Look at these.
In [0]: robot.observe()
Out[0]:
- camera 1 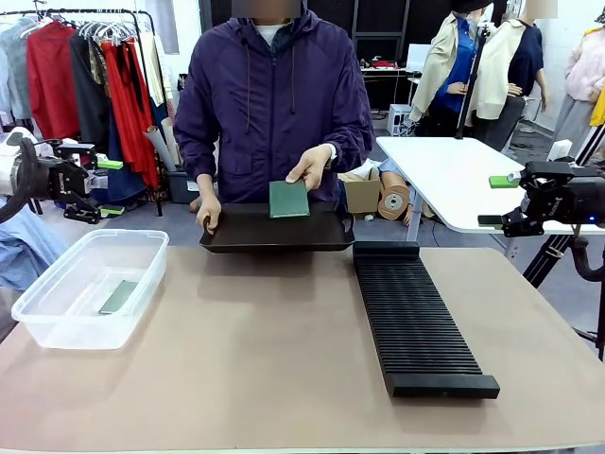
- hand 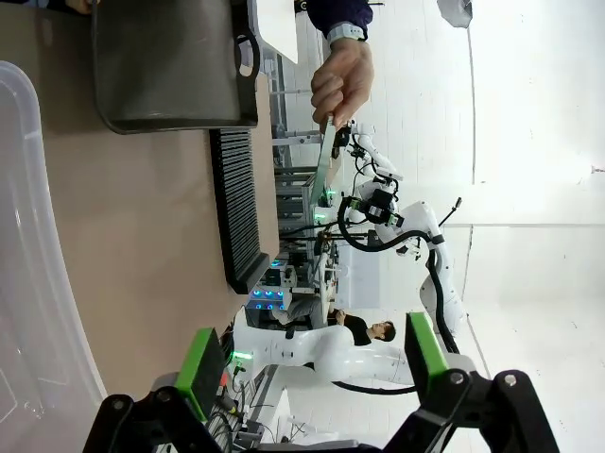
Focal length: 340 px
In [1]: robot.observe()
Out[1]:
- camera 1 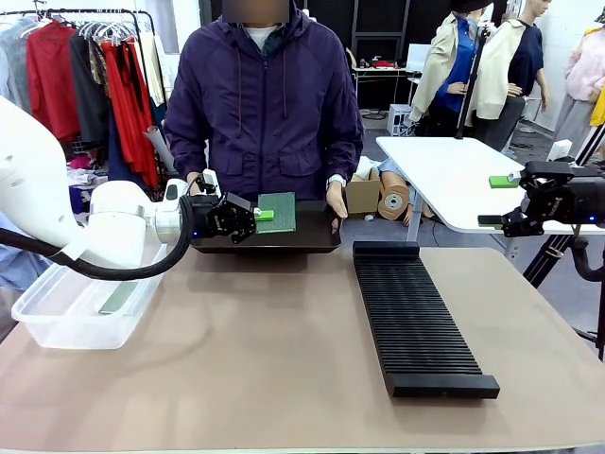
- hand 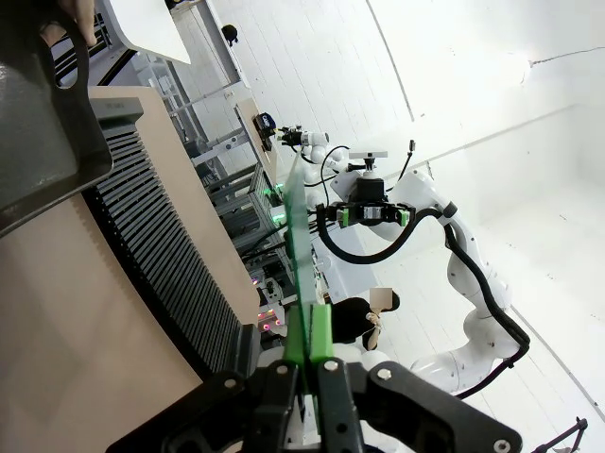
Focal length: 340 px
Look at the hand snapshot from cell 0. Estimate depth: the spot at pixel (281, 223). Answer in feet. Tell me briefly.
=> About 8.6 feet.
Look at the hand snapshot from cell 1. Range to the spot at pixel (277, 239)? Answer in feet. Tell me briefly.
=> About 7.5 feet from the camera.
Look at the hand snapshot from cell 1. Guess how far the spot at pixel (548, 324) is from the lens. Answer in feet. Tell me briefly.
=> Looks like 9.1 feet.
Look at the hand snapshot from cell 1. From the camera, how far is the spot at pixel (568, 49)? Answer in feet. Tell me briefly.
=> 11.2 feet from the camera.
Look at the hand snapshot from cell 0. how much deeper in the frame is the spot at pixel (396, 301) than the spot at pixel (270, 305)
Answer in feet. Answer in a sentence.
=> Depth difference is 5.5 feet.
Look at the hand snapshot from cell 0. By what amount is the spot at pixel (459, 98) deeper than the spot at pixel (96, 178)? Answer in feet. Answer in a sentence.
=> The gap is 11.0 feet.
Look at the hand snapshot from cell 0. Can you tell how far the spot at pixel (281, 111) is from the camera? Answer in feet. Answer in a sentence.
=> It's roughly 12.7 feet from the lens.
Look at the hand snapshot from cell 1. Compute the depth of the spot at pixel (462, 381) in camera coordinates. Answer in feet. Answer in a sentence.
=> Its depth is about 2.4 feet.
